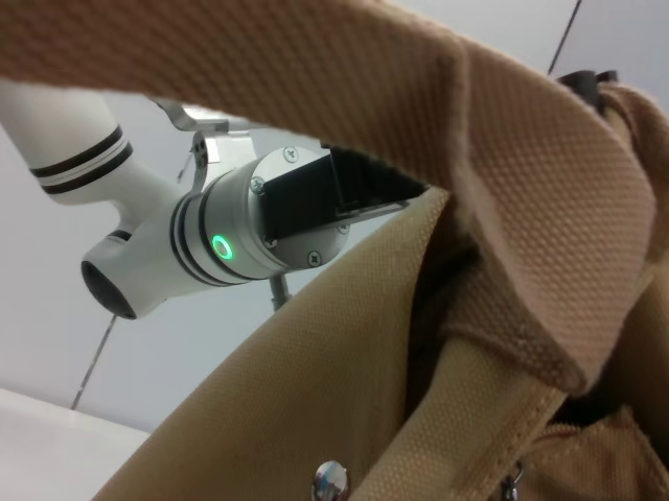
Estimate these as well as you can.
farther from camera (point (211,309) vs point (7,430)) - Point (211,309).
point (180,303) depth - 76.2 cm.
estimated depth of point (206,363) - 77.9 cm.
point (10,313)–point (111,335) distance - 10.7 cm.
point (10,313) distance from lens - 69.8 cm.
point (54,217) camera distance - 70.2 cm.
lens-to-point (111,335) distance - 73.9 cm.
